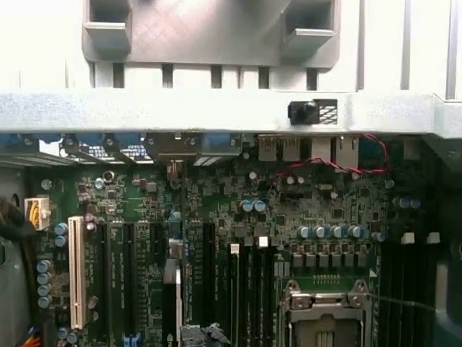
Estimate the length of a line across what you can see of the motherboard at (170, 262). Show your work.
Actual span ~ 27.2 cm
Opposite edges: (36, 262), (379, 263)
Apparent span = sqrt((379 - 36)**2 + (263 - 262)**2) = 343 px
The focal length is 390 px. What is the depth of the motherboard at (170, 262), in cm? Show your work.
Distance from the camera = focal length * actual span / apparent span = 390 * 27.2 / 343 = 30.9 cm
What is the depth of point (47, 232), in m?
0.304
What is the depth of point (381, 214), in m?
0.311
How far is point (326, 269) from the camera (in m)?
0.313
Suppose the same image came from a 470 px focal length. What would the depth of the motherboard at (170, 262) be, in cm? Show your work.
Distance from the camera = focal length * actual span / apparent span = 470 * 27.2 / 343 = 37.3 cm
